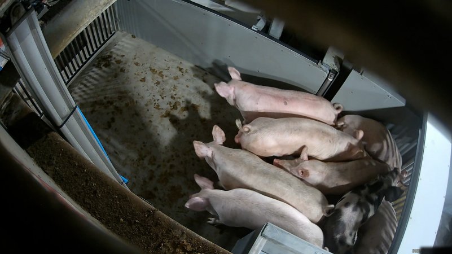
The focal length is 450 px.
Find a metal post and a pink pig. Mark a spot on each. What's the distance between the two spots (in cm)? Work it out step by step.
Metal post: pixel (52, 90), depth ≈ 243.6 cm
Pink pig: pixel (251, 210), depth ≈ 372.5 cm
Difference across the image ≈ 144.6 cm
Depth difference = 372.5 - 243.6 = 128.9 cm
Straight-line distance = sqrt(difference across the image^2 + depth difference^2) = sqrt(144.6^2 + 128.9^2) = 193.7 cm
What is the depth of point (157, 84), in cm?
492.4
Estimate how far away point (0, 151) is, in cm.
160.3
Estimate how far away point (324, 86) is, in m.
4.29
